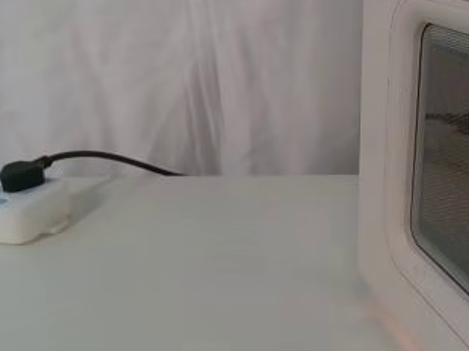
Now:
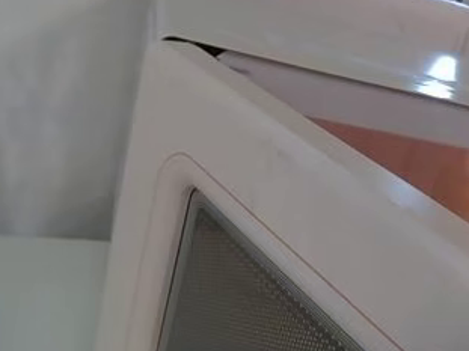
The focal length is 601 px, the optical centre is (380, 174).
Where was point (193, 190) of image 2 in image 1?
[424, 28]
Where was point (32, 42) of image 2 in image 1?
[279, 6]
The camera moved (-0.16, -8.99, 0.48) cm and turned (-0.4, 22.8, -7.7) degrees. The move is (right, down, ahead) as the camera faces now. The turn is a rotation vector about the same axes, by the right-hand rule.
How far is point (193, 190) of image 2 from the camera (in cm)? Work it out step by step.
In image 1: (424, 28)
Lens distortion: small
Corrected for the turn = (424, 28) rotated by (0.4, -22.8, 7.7) degrees = (199, 8)
Disparity in y = 8 − 190 = -182 px
Pixels from centre = 8 − 174 = -166 px
Depth = (focal length × move down − pixels from centre × move ahead) / disparity = (601 × (-8.99) − (-166) × 0.48) / (-182) = (-5402.99 − (-79.68)) / (-182) = -5323.31 / (-182) = 29.2 cm
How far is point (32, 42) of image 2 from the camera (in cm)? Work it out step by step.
In image 1: (279, 6)
Lens distortion: too large to triangulate
Depth ≈ 53.7 cm
